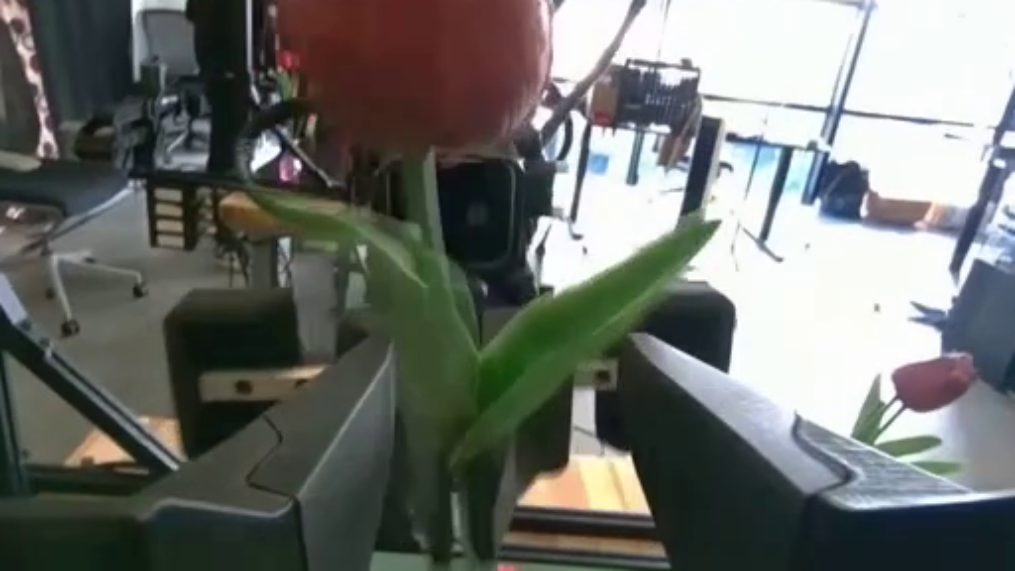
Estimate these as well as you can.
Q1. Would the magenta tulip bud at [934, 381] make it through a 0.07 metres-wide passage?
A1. Yes.

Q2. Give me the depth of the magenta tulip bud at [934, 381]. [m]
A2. 0.444

